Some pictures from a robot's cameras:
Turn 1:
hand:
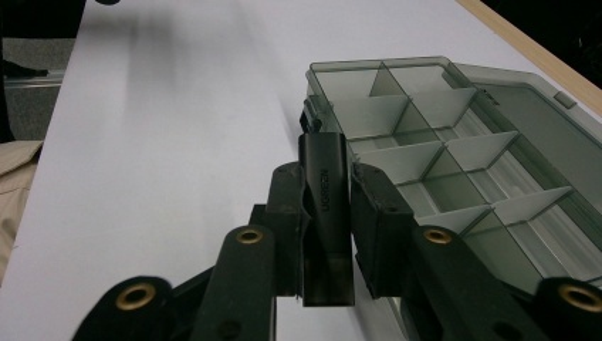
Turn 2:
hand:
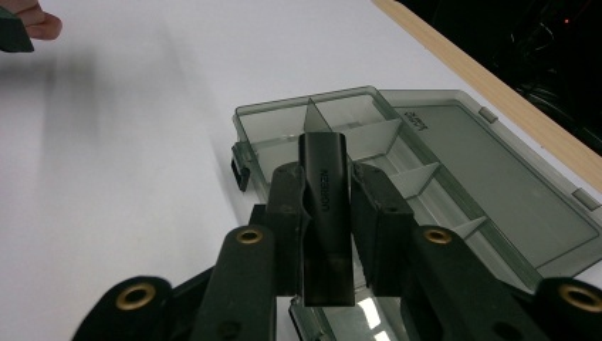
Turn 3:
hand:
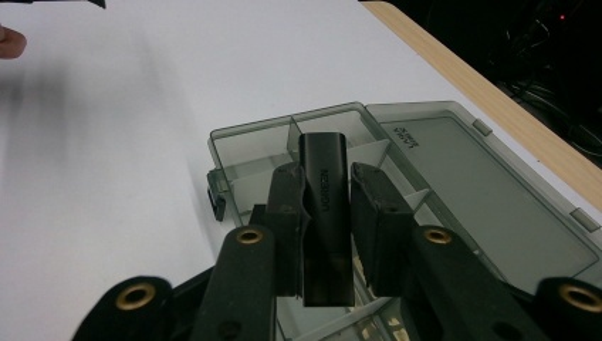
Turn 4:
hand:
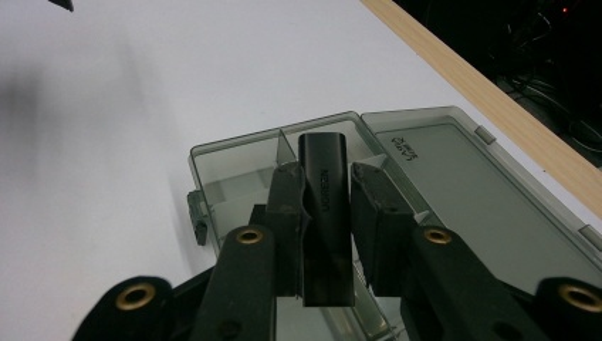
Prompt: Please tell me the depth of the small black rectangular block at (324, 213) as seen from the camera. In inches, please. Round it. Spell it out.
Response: Four inches

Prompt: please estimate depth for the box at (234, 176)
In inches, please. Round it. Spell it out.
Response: Nine inches

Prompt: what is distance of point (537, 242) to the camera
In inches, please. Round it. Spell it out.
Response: Nine inches

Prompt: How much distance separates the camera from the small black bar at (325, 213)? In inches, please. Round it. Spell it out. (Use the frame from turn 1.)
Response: Four inches

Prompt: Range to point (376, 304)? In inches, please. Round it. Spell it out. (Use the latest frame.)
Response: Six inches

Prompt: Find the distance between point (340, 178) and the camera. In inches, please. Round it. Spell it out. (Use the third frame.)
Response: Four inches

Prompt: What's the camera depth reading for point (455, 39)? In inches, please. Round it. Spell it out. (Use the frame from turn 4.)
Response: Fifty-five inches

